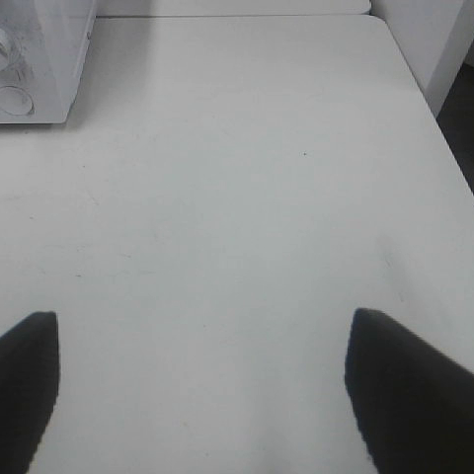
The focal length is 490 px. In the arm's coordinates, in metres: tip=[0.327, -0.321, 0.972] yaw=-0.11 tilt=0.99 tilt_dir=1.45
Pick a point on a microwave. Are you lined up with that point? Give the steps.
Microwave: at (36, 59)
Spot straight below the gripper: below the picture
Error right in the picture ≈ -0.142 m
Error up in the picture ≈ 0.341 m
Picture right, in the arm's axes = (cos(yaw), sin(yaw)) = (cos(-0.11), sin(-0.11)) = (0.994, -0.110)
Picture up, in the arm's axes = (-sin(yaw), cos(yaw)) = (0.110, 0.994)
Move = error right · picture right + error up · picture up = -0.142 · (0.994, -0.110) + 0.341 · (0.110, 0.994) = (-0.104, 0.355) m
New position = tip + move = (0.327, -0.321) + (-0.104, 0.355) = (0.223, 0.034) m
Distance to move = √((-0.104)² + 0.355²) = 0.370 m
Lined up (within 0.02 m)? 0.370 ≥ 0.02, so no
